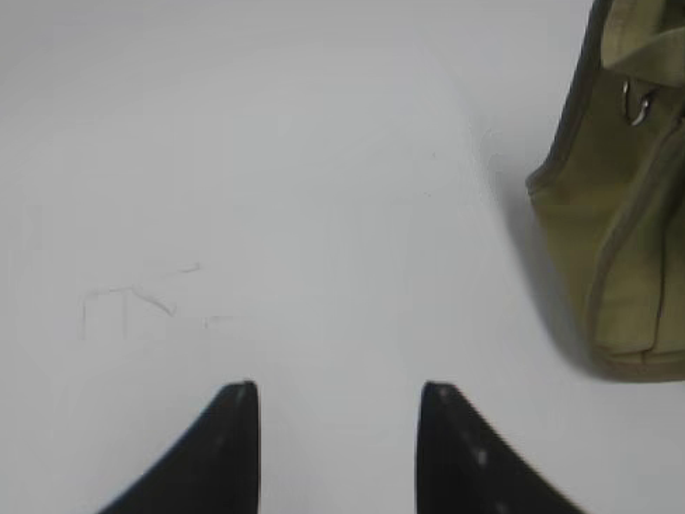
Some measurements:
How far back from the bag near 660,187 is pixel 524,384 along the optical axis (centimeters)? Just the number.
7.2
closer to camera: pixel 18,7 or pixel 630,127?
pixel 630,127
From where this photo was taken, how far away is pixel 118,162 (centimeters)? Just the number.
53.1
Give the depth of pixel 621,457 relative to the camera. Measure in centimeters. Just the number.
37.5
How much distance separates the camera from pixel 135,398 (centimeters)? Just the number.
39.7
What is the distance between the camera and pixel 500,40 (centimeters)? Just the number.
64.0
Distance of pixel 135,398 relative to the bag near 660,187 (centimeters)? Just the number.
29.9
